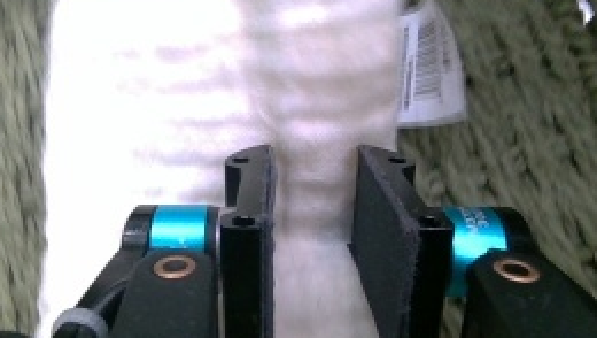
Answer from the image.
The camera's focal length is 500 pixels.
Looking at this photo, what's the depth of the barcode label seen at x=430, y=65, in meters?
0.131 metres
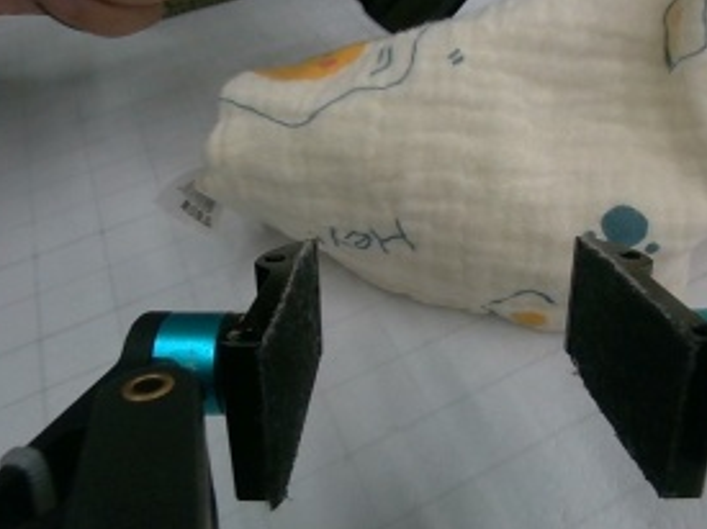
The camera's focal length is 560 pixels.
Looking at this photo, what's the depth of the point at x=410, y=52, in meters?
0.150 metres
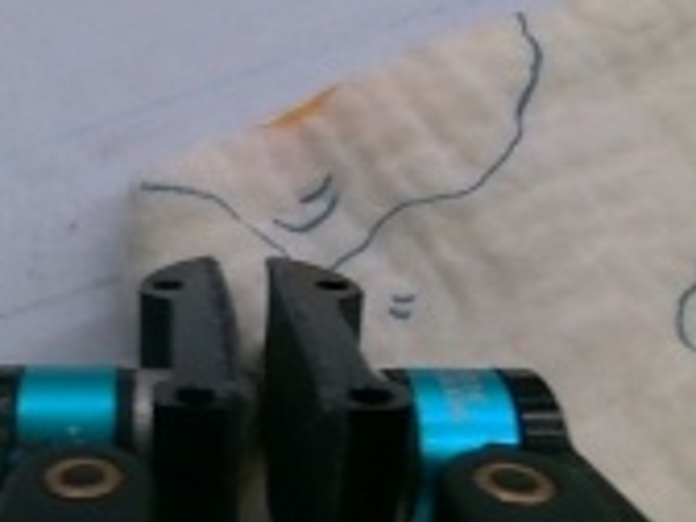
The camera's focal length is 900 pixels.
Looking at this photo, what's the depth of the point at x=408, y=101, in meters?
0.146 metres
